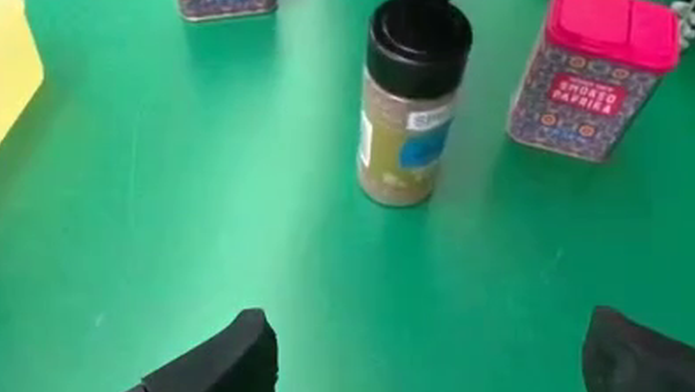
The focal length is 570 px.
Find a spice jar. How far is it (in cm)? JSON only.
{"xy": [418, 39], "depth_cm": 23.5}
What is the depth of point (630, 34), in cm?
28.1
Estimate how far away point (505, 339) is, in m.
0.28
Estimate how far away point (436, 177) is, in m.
0.33
